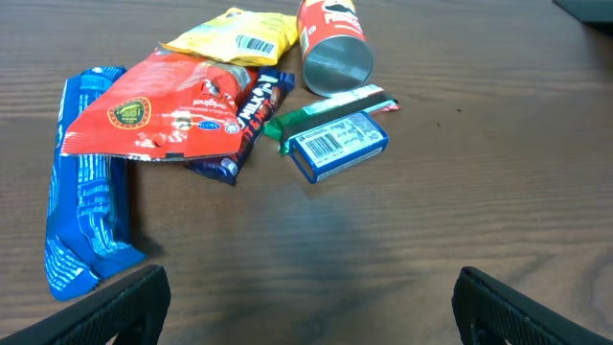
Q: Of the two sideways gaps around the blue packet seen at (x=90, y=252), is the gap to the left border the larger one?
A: No.
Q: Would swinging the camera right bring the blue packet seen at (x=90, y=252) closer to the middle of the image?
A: No.
